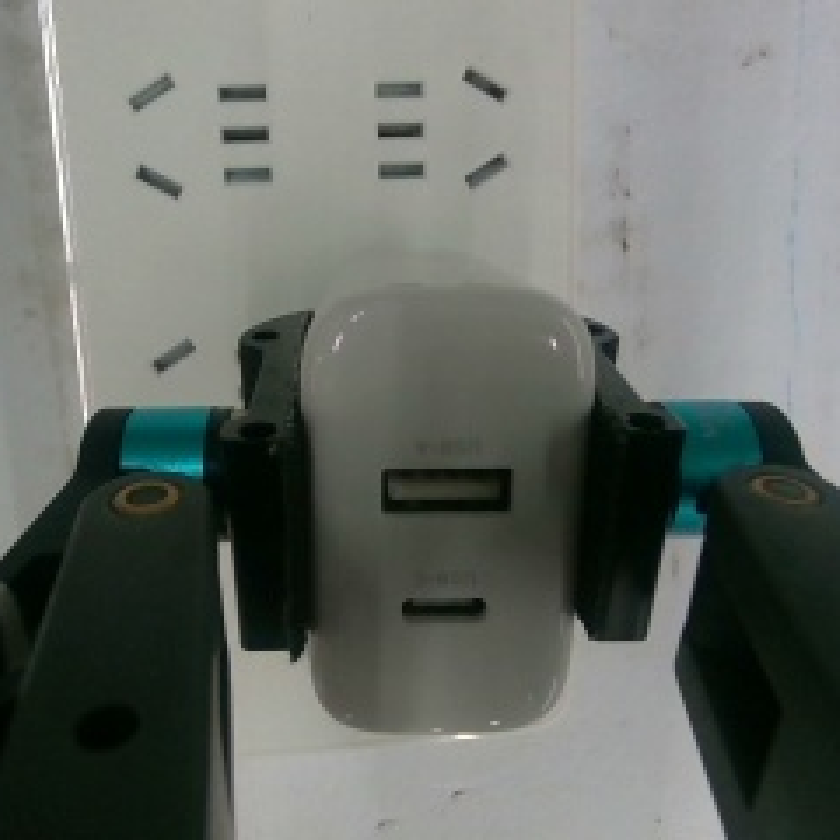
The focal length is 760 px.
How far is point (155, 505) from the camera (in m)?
0.075
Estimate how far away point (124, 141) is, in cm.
12.1
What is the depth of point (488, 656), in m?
0.097
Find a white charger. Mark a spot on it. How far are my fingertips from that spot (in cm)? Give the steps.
Where the fingertips would meet: pixel (419, 463), depth ≈ 11.2 cm
White charger: pixel (446, 397), depth ≈ 8.8 cm
Forward = object depth − fingertip depth = 8.8 − 11.2 = -2.4 cm
Right of the fingertips ≈ 0.1 cm
Down from the fingertips ≈ -0.9 cm
Straight-line distance = √(forward² + right² + down²) = √((-2.4)² + 0.1² + (-0.9)²) = 2.6 cm
